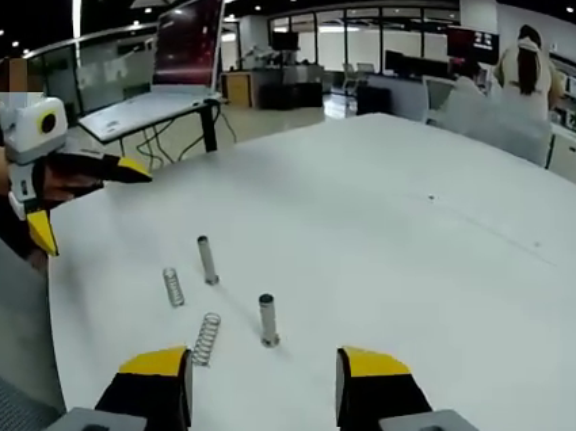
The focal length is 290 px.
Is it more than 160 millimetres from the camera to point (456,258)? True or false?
True
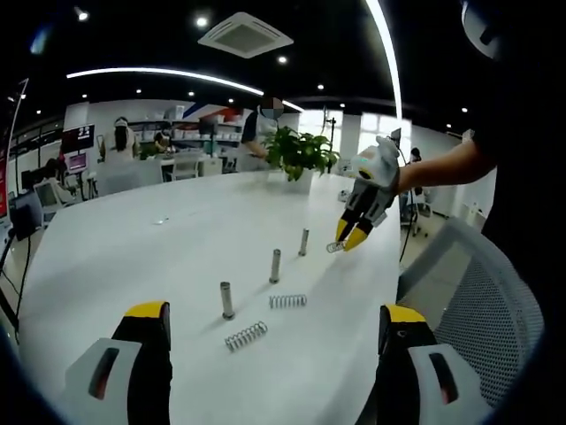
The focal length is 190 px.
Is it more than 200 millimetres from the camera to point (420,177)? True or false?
True
